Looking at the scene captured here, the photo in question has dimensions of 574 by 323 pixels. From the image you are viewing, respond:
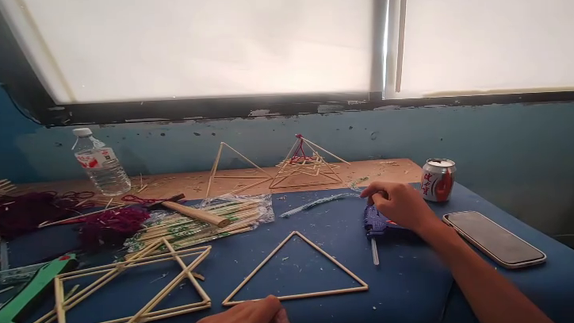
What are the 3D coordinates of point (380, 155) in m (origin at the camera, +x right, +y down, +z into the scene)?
(0.343, -0.027, 0.878)

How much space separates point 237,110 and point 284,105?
142 mm

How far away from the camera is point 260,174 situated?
805 millimetres

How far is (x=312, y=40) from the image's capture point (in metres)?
0.680

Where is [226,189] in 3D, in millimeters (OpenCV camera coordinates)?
(-152, 97, 695)

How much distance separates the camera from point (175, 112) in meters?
0.820

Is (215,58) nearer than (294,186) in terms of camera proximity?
No

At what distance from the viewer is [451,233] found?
302 millimetres

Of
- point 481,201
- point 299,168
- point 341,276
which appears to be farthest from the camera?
point 299,168

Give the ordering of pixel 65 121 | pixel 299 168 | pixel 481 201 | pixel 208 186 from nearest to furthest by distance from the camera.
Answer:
pixel 481 201, pixel 299 168, pixel 208 186, pixel 65 121

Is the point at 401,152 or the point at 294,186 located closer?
the point at 294,186

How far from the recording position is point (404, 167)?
72.9cm

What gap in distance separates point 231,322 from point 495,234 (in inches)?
15.75

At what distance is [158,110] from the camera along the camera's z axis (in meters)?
0.823

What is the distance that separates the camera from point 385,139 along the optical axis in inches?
32.91

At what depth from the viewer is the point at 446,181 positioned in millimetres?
470

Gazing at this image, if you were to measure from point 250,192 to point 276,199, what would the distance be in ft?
0.298

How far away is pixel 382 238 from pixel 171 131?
2.439ft

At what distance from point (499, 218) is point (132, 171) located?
1.042 meters

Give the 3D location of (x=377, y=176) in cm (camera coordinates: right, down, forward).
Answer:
(25.2, 5.7, 67.1)

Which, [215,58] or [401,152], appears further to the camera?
[401,152]

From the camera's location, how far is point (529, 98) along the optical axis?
742mm

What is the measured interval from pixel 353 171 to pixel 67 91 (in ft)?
2.760
